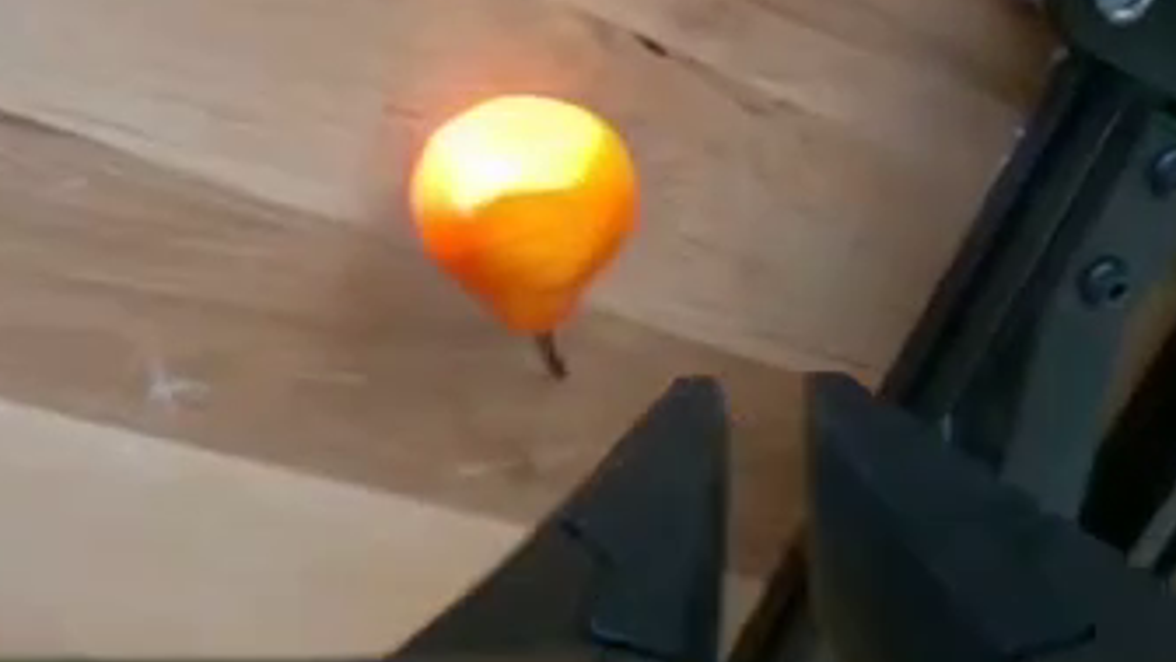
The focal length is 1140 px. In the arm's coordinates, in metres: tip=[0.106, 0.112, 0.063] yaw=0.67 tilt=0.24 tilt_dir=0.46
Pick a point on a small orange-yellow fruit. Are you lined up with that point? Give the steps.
Small orange-yellow fruit: pixel (526, 187)
Spot straight below the gripper: (626, 144)
Offset right in the image ≈ -0.018 m
Offset up in the image ≈ 0.003 m
Image right, in the arm's axes = (cos(yaw), sin(yaw)) = (cos(0.67), sin(0.67)) = (0.784, 0.621)
Image up, in the arm's axes = (-sin(yaw), cos(yaw)) = (-0.621, 0.784)
Move = offset right * image right + offset up * image up = -0.018 * (0.784, 0.621) + 0.003 * (-0.621, 0.784) = (-0.016, -0.009) m
Target = tip + move = (0.106, 0.112) + (-0.016, -0.009) = (0.090, 0.103) m
Distance to move = sqrt((-0.016)^2 + (-0.009)^2) = 0.018 m
Lined up (within 0.02 m)? 0.018 < 0.02, so yes
